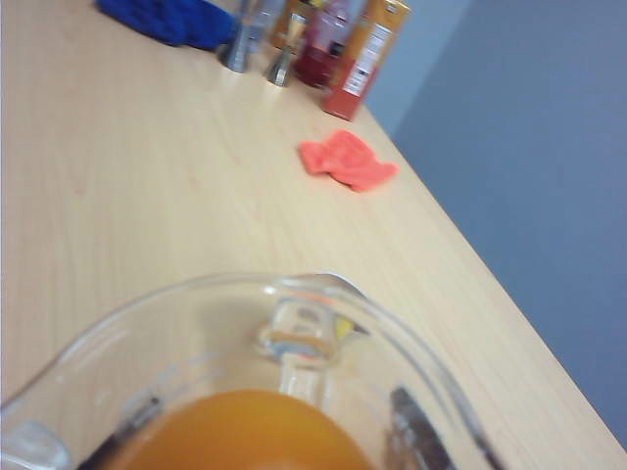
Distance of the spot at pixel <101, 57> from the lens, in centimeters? 68.4 cm
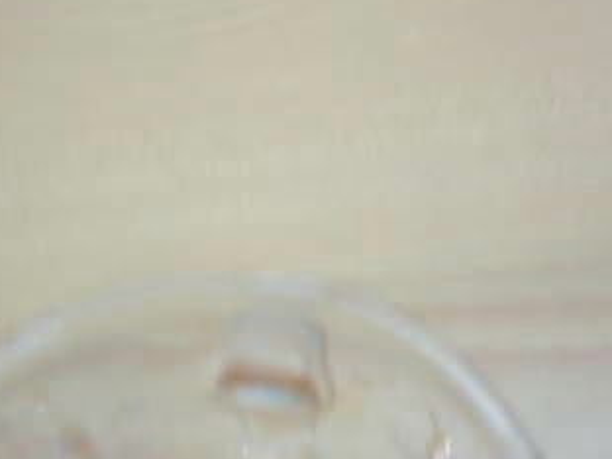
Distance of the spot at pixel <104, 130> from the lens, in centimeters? 21.5 cm
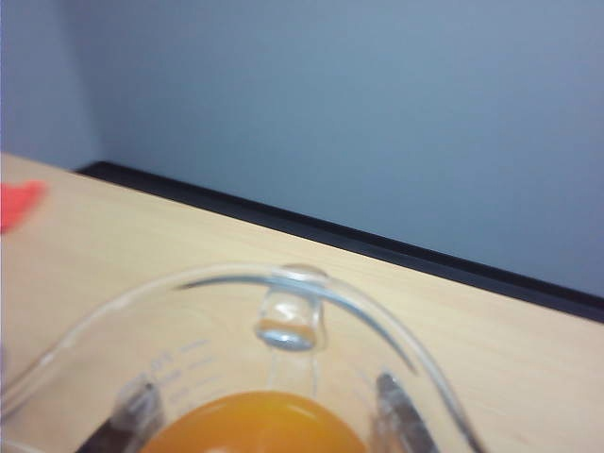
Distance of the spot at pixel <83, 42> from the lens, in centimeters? 202.6 cm
